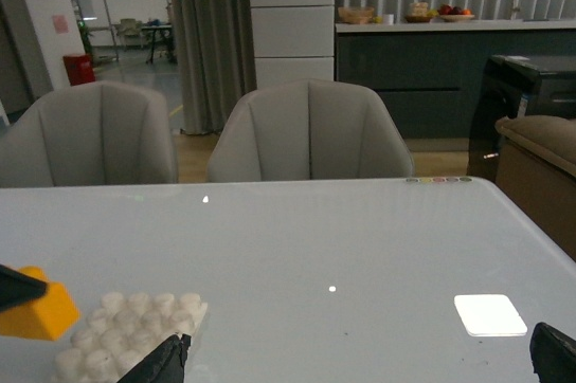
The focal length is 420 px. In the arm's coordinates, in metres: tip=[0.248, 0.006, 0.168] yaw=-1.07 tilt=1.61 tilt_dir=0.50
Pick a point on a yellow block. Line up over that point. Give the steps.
Yellow block: pixel (35, 314)
Where the gripper would land: below the image
Offset right in the image ~ -0.231 m
Offset up in the image ~ 0.195 m
Image right, in the arm's axes = (cos(yaw), sin(yaw)) = (cos(-1.07), sin(-1.07)) = (0.480, -0.877)
Image up, in the arm's axes = (-sin(yaw), cos(yaw)) = (0.877, 0.480)
Move = offset right * image right + offset up * image up = -0.231 * (0.480, -0.877) + 0.195 * (0.877, 0.480) = (0.060, 0.296) m
Target = tip + move = (0.248, 0.006) + (0.060, 0.296) = (0.308, 0.302) m
Distance to move = sqrt(0.060**2 + 0.296**2) = 0.302 m
Lined up to begin with (within 0.02 m)? 0.302 >= 0.02, so no
